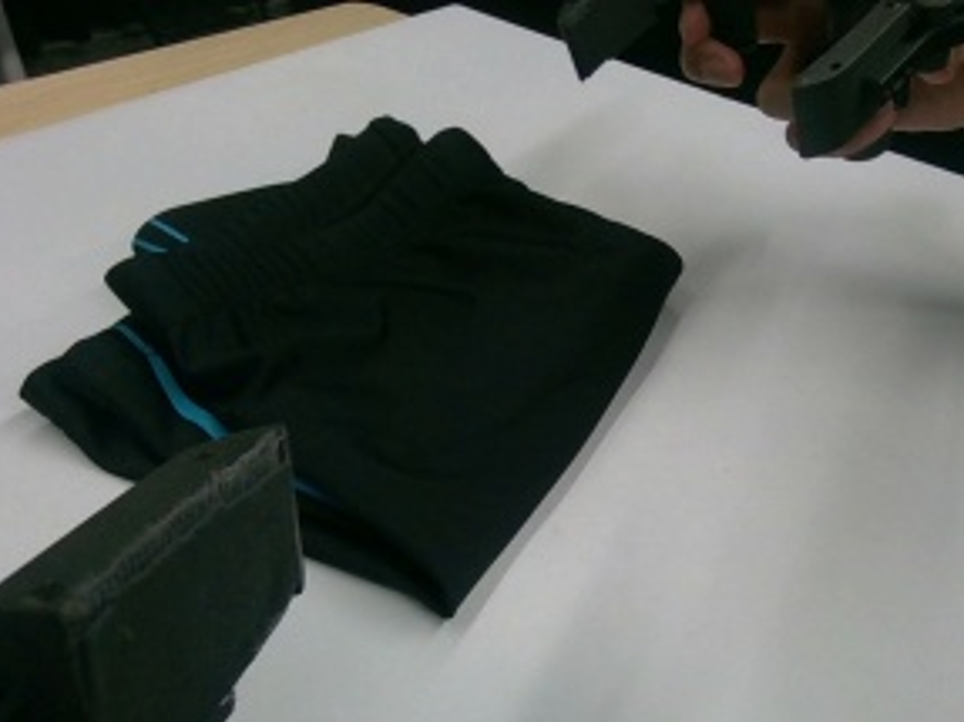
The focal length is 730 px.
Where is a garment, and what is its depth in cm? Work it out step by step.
Location: (381, 337)
Edges: (145, 221), (570, 461)
Apparent span = √((570 − 145)² + (461 − 221)²) = 488 px
Real span ≈ 18.6 cm
Distance = focal length × real span ÷ apparent span = 730 × 18.6 ÷ 488 = 27.8 cm
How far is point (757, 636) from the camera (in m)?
0.226
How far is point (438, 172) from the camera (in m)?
0.318
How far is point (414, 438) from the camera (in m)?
0.233
